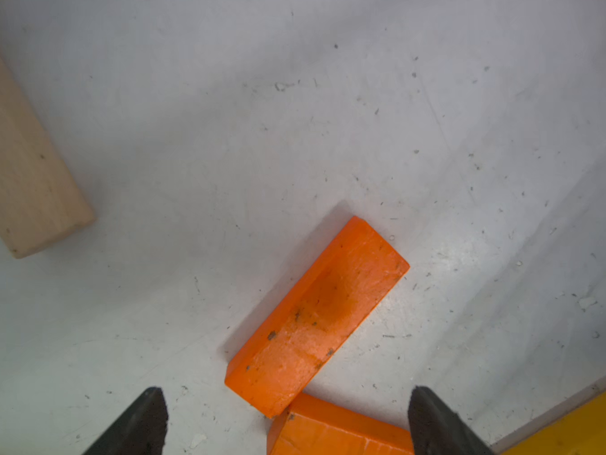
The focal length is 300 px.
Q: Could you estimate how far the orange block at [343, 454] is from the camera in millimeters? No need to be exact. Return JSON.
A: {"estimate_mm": 141}
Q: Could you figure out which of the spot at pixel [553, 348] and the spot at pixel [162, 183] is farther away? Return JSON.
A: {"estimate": "spot at pixel [553, 348]"}
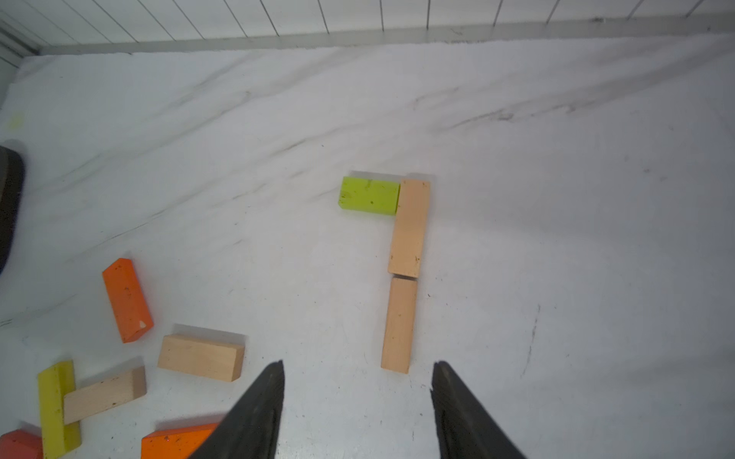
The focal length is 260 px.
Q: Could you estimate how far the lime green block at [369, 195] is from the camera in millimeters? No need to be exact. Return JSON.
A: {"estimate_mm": 257}
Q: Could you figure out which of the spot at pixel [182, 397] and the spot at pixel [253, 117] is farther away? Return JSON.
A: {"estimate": "spot at pixel [253, 117]"}
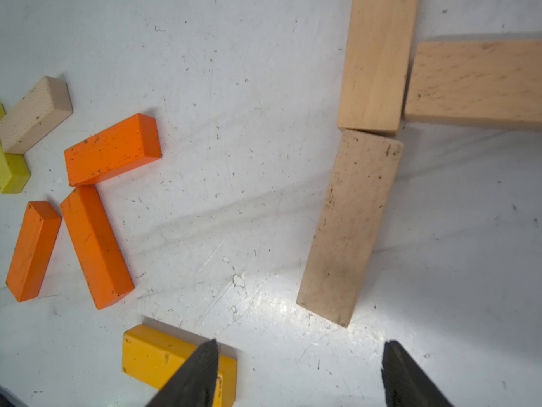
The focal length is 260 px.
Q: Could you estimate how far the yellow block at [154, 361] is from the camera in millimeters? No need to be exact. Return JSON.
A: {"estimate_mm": 187}
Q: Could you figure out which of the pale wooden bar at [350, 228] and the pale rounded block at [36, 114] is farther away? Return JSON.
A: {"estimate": "pale rounded block"}
